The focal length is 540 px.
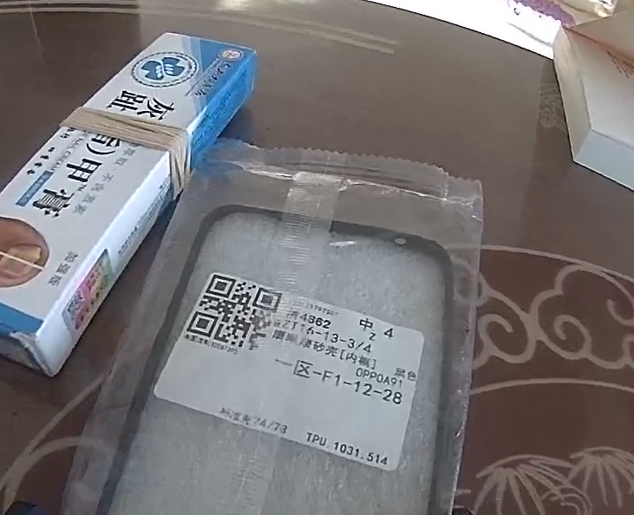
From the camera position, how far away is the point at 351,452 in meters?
0.113

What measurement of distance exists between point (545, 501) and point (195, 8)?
29.7 cm

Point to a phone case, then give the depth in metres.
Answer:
(264, 467), 0.109 metres

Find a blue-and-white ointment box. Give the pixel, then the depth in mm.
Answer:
[90,190], 142 mm

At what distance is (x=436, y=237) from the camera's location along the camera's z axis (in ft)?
0.513

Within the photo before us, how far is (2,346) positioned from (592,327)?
0.180 meters

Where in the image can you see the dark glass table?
(619,329)

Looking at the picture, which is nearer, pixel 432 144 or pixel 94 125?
pixel 94 125

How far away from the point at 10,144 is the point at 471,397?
19.1 centimetres

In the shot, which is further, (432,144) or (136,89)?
(432,144)

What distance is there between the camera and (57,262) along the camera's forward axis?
0.412ft

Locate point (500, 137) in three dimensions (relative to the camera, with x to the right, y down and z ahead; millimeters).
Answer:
(82, -56, 226)

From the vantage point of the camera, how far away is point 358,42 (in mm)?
270

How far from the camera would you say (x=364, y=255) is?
0.490 ft

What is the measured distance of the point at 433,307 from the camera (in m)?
0.141

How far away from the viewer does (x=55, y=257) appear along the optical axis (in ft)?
0.414

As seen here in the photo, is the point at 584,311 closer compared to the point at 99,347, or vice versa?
the point at 99,347

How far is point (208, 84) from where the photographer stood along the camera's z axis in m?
0.184

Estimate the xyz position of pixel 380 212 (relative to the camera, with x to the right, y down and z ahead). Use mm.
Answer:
(19, -14, 161)

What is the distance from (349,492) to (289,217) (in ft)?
0.268
